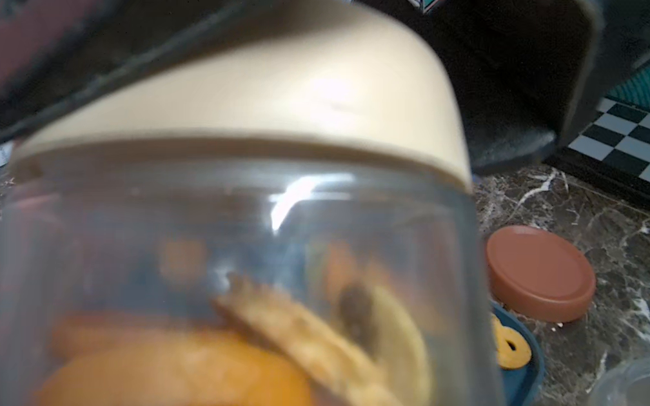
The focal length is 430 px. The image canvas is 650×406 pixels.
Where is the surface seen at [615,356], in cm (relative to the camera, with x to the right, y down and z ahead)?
(21.0, 10.3, 39.4)

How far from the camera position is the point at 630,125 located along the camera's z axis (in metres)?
0.561

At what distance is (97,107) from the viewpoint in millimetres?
50

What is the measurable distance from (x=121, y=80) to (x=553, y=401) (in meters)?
0.388

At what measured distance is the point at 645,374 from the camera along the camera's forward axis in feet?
0.868

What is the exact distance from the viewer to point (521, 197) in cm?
51.1

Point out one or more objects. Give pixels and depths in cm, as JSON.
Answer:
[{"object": "brown lid", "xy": [540, 271], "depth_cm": 41.9}]

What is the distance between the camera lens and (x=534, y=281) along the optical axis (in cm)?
41.0

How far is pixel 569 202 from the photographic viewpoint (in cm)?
51.1

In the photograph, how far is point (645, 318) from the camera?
41.9 centimetres

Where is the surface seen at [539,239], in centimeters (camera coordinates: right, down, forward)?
(18.5, 2.6, 44.3)

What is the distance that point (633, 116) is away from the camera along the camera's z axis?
0.575m
